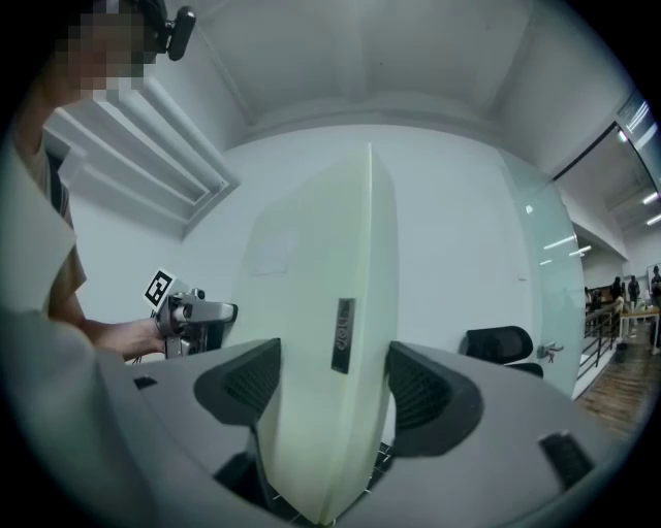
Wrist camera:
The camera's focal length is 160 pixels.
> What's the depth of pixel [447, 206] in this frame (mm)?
Around 721 millimetres.
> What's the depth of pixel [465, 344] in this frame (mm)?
Around 562 millimetres.
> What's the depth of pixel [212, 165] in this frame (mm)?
Around 735 millimetres.
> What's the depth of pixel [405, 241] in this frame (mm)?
Around 709 millimetres.
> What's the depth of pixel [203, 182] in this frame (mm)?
Around 889 millimetres.
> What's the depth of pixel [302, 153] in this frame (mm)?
Around 935 millimetres.
